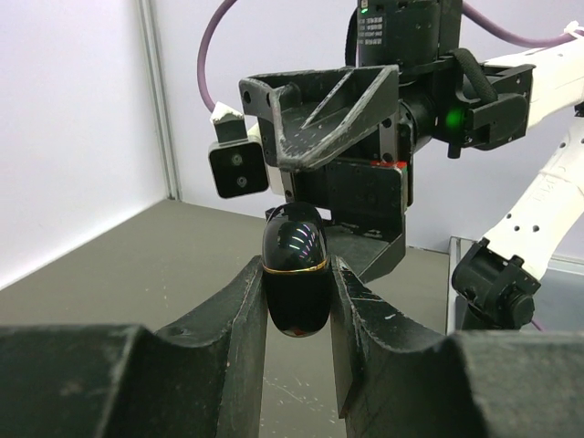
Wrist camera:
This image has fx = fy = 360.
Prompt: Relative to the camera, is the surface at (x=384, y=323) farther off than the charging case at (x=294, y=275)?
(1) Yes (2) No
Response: 2

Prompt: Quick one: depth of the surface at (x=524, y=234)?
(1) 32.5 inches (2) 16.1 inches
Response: 2

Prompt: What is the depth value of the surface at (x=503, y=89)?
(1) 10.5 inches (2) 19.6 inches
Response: 1

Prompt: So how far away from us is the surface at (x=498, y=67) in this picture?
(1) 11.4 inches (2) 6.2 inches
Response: 1

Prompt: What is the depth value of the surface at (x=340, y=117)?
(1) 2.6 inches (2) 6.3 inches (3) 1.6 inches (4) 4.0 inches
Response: 2

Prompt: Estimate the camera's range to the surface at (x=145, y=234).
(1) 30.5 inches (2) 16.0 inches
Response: 1

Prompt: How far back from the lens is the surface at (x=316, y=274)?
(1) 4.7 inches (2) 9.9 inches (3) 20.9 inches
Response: 1

